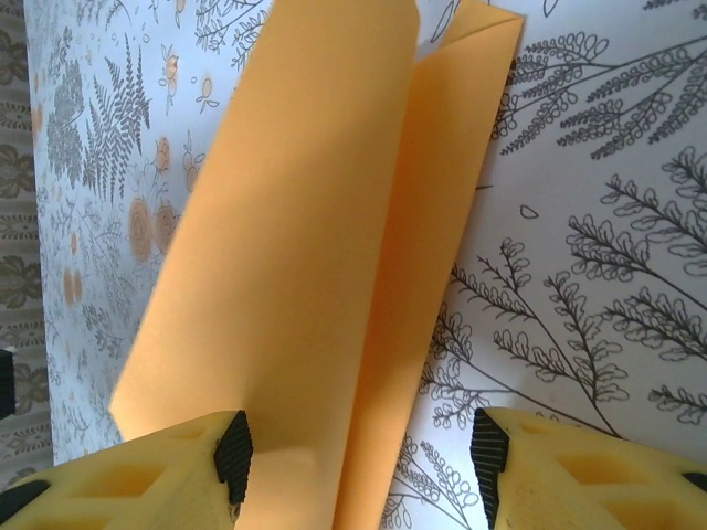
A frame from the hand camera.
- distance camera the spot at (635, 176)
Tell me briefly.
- The distance from the camera to the spot at (635, 176) is 3.0 inches.
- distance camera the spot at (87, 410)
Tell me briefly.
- The distance from the camera to the spot at (87, 410) is 15.3 inches.
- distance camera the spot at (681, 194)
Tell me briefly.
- The distance from the camera to the spot at (681, 194) is 2.9 inches.
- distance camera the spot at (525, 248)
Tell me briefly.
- The distance from the camera to the spot at (525, 248) is 3.7 inches.
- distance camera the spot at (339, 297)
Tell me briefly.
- The distance from the camera to the spot at (339, 297) is 3.9 inches.
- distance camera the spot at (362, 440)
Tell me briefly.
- The distance from the camera to the spot at (362, 440) is 4.6 inches.
